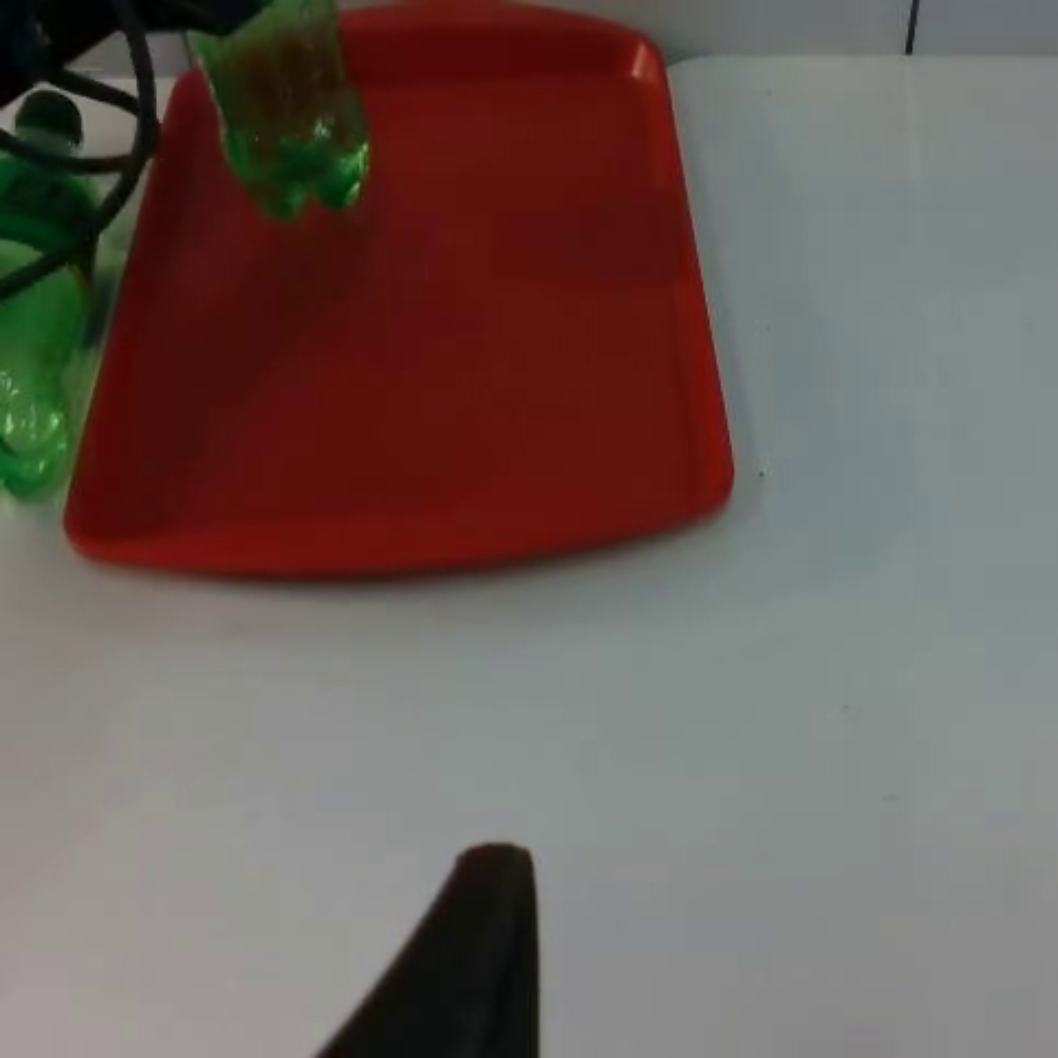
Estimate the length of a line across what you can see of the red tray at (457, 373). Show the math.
Actual size ≈ 25.4 cm
Edges: (118, 318), (695, 258)
Size in pixels = √((695 - 118)² + (318 - 258)²) = 580 px
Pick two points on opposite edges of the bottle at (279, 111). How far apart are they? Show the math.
Actual size ≈ 5.7 cm
Edges: (220, 126), (355, 92)
Size in pixels = √((355 - 220)² + (126 - 92)²) = 139 px
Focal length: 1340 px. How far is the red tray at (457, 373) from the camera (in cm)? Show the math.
Depth = focal length · actual size / size in pixels = 1340 · 25.4 / 580 = 58.7 cm
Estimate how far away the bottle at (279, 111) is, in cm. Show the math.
Depth = focal length · actual size / size in pixels = 1340 · 5.7 / 139 = 54.9 cm
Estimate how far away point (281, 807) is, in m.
0.440
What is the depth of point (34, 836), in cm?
43.7
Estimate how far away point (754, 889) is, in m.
0.414
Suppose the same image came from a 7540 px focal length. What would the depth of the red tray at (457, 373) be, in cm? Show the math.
Depth = focal length · actual size / size in pixels = 7540 · 25.4 / 580 = 330.2 cm
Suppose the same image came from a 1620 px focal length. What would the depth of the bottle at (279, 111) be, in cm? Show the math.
Depth = focal length · actual size / size in pixels = 1620 · 5.7 / 139 = 66.4 cm
